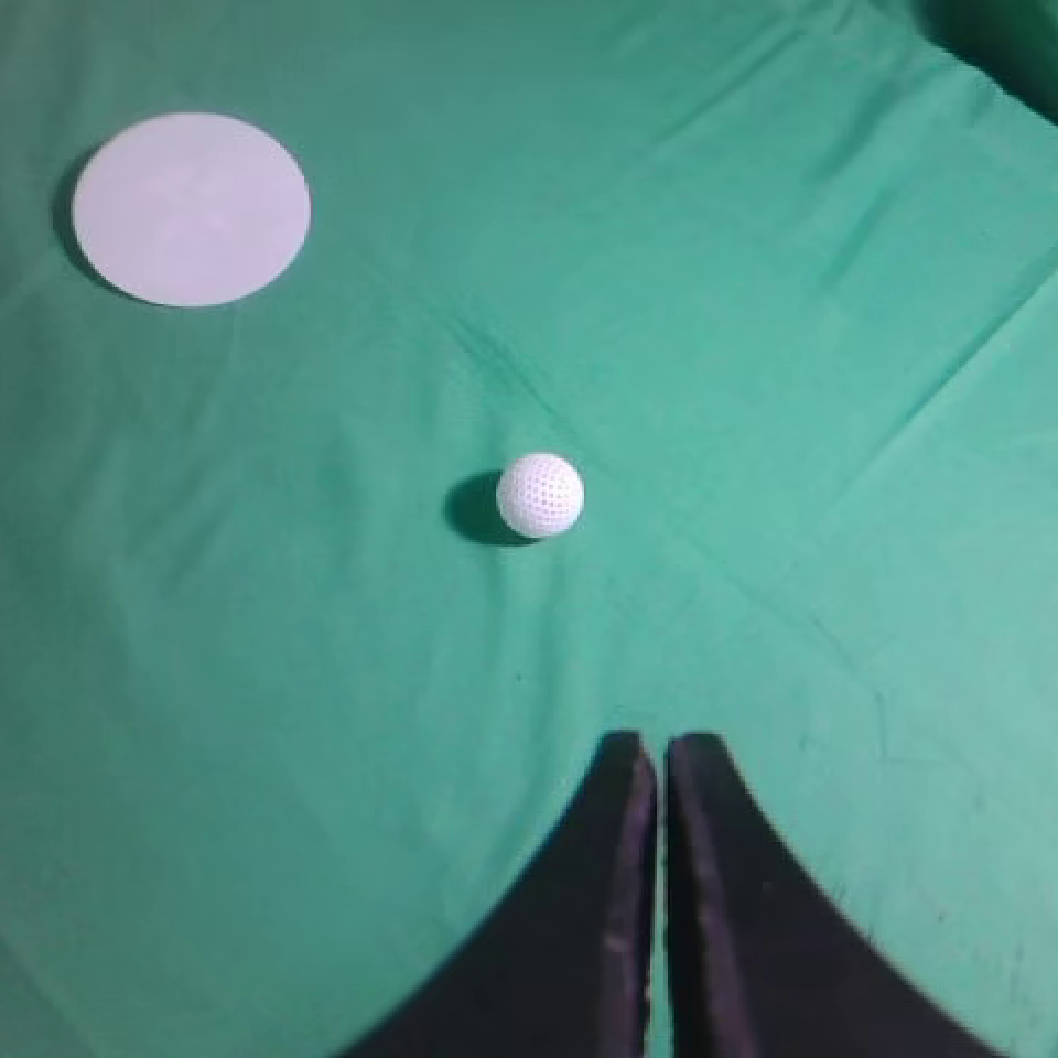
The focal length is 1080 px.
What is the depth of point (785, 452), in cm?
55.4
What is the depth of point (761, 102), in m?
0.675
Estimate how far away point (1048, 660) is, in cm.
50.7
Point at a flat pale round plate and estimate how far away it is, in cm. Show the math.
Pixel: (190, 208)
Opposite edges: (71, 209), (311, 209)
Span in pixels = 311 − 71 = 240 px
True span ≈ 12.9 cm
Distance from the camera = focal length × true span ÷ span in pixels = 1080 × 12.9 ÷ 240 = 58.0 cm
